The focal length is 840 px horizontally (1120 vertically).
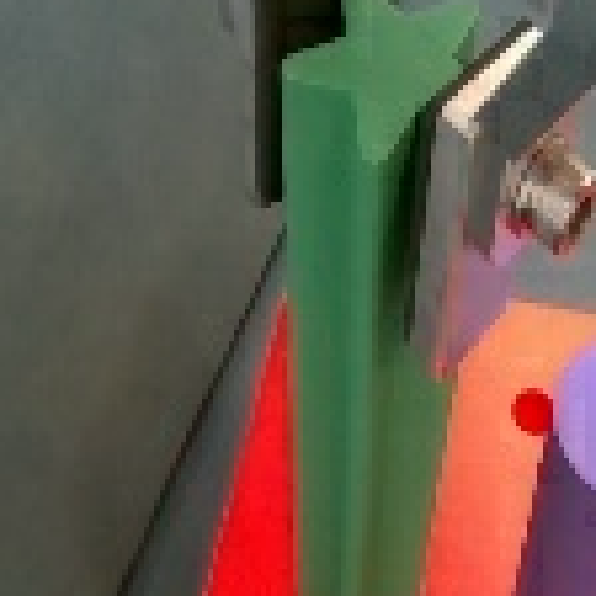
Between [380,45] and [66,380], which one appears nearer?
[380,45]

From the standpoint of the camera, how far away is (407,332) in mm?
150

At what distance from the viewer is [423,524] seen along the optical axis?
0.197 metres

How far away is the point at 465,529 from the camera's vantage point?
0.268 metres

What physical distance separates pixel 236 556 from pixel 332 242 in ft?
0.469

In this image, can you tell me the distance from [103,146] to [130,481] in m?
0.104

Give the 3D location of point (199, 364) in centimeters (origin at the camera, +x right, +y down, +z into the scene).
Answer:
(-4.2, 2.2, 35.9)

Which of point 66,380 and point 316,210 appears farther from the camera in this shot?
point 66,380

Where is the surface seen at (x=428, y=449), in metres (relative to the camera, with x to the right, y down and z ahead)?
(0.029, 0.025, 0.182)

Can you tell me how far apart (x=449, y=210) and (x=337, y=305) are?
37 millimetres

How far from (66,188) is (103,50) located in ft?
0.172

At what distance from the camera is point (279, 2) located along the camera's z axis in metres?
0.138

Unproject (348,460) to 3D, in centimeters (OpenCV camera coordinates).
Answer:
(1.0, 2.5, 17.1)

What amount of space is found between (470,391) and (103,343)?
0.469ft

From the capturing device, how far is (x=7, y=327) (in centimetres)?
30.6

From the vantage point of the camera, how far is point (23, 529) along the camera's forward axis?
295 millimetres

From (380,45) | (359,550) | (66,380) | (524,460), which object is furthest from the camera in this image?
(66,380)

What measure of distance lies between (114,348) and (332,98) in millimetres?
217

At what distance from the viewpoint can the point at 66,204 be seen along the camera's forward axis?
1.090 ft

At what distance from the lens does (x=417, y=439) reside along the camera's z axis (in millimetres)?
178

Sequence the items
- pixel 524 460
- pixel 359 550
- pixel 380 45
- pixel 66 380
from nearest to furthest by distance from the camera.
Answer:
pixel 380 45
pixel 359 550
pixel 524 460
pixel 66 380

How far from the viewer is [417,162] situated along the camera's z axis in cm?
13.2

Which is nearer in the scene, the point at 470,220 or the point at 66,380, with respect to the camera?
the point at 470,220
